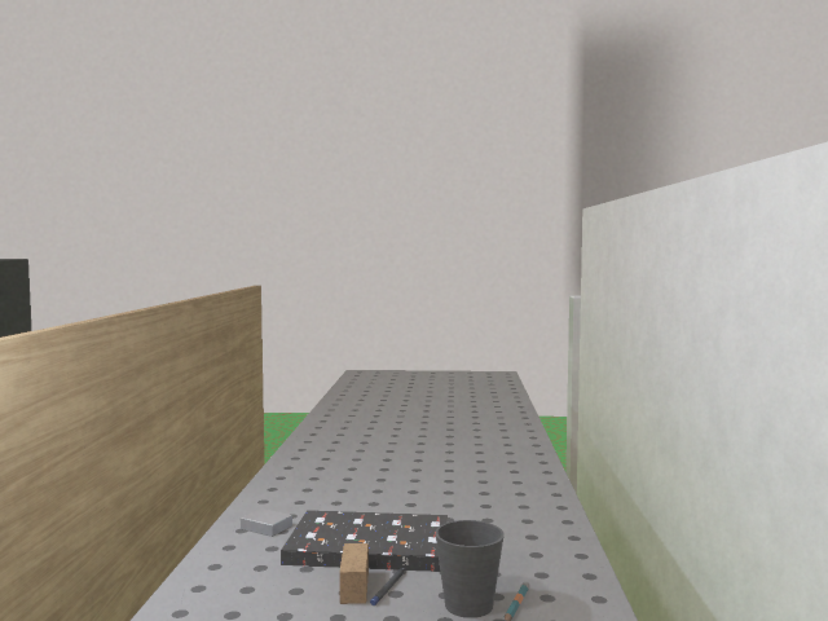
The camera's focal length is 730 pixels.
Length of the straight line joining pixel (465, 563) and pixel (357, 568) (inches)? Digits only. 5
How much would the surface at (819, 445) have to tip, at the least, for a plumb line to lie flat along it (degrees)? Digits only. 0
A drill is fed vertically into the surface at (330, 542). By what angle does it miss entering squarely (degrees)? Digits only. 0
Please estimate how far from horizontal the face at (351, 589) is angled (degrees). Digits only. 90
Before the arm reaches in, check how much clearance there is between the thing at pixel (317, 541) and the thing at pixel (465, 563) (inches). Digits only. 2
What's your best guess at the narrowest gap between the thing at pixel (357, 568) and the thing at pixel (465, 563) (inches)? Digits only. 3
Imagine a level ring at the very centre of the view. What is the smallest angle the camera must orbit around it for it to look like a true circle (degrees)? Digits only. 85
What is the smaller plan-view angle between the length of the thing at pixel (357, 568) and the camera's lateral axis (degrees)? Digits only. 88
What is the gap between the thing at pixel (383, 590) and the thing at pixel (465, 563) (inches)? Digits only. 3
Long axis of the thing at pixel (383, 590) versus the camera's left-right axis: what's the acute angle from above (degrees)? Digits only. 69
